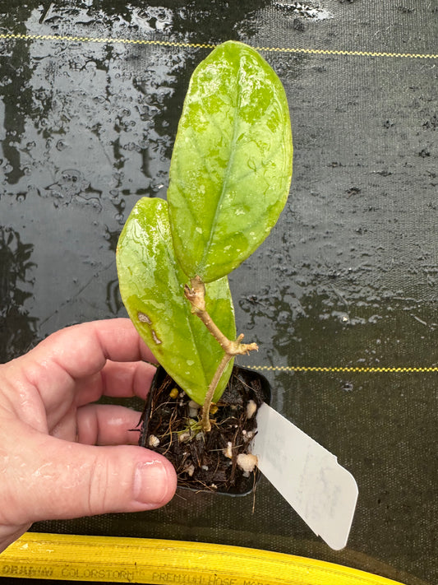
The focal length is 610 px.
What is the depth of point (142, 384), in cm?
39.4
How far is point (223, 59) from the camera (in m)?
0.19
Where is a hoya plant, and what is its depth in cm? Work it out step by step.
Position in the image: (209, 219)
Opposite edges: (172, 377), (248, 48)
Apparent size = sqrt((248 - 172)^2 + (377 - 48)^2) = 338 px
Real size ≈ 11.1 cm
Depth = focal length * real size / apparent size = 610 * 11.1 / 338 = 20.0 cm
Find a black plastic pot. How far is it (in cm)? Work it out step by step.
Position in the image: (251, 392)
Opposite edges: (141, 422), (269, 401)
Apparent size = sqrt((269 - 141)^2 + (422 - 401)^2) = 130 px
Real size ≈ 6.2 cm
Depth = focal length * real size / apparent size = 610 * 6.2 / 130 = 29.1 cm
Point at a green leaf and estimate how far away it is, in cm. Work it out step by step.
Position in the image: (228, 161)
Opposite edges: (209, 281), (246, 46)
Apparent size = sqrt((246 - 209)^2 + (281 - 46)^2) = 238 px
Real size ≈ 7.6 cm
Depth = focal length * real size / apparent size = 610 * 7.6 / 238 = 19.5 cm
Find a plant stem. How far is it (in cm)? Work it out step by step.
Position in the image: (222, 339)
Opposite edges: (199, 276), (209, 431)
Apparent size = sqrt((209 - 199)^2 + (431 - 276)^2) = 155 px
Real size ≈ 5.2 cm
Depth = focal length * real size / apparent size = 610 * 5.2 / 155 = 20.5 cm
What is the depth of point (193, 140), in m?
0.19
